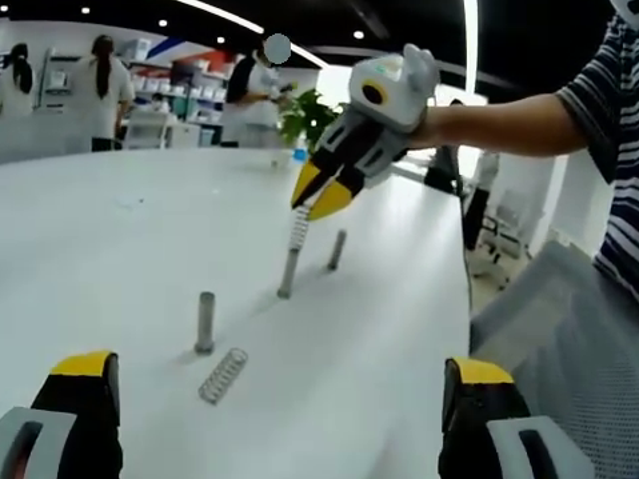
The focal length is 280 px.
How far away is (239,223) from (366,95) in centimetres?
32.6

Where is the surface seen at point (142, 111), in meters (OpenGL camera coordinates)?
(-1.711, 1.259, -2.157)

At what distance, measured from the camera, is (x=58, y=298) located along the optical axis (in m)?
0.186

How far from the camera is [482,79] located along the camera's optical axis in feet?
11.176

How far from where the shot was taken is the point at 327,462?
14.5 cm

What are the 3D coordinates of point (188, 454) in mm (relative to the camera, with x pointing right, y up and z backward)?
(-75, -136, -123)

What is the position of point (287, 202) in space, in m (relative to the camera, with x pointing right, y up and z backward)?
(-0.077, 0.091, -0.679)

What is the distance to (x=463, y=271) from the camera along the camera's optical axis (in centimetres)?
52.7

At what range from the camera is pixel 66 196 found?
0.388 m

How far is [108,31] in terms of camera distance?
2.667 metres

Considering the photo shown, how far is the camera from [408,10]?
2644 mm

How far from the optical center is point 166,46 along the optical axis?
3657 millimetres

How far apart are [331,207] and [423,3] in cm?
376.6

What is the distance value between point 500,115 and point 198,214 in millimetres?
508

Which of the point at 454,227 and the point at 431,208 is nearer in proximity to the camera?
the point at 454,227

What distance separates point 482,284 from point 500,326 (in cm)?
277.4

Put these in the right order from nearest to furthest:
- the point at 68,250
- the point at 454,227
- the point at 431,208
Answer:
the point at 68,250 < the point at 454,227 < the point at 431,208

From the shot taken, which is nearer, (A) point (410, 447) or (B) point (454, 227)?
(A) point (410, 447)

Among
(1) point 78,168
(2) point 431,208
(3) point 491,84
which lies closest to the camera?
(1) point 78,168

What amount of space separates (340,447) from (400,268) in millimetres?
344

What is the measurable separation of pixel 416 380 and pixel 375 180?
197 millimetres

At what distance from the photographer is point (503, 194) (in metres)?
3.604

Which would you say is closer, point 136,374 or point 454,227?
point 136,374
